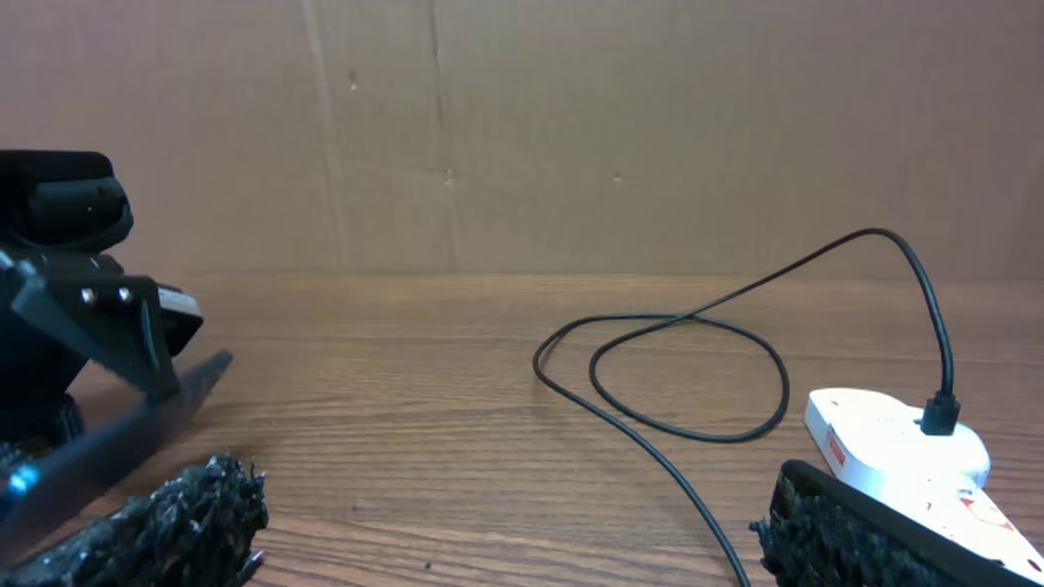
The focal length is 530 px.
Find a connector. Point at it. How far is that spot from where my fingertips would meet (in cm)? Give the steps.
Where the fingertips would meet: at (516, 485), depth ≈ 9.5 cm
Connector: at (943, 406), depth ≈ 29.5 cm
Forward = object depth - fingertip depth = 29.5 - 9.5 = 20.0 cm
Right of the fingertips ≈ 24.0 cm
Down from the fingertips ≈ 3.0 cm
Straight-line distance = √(forward² + right² + down²) = √(20.0² + 24.0² + 3.0²) = 31.4 cm
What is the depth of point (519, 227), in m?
0.614
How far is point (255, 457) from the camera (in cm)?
37.1
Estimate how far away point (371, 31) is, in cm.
54.9
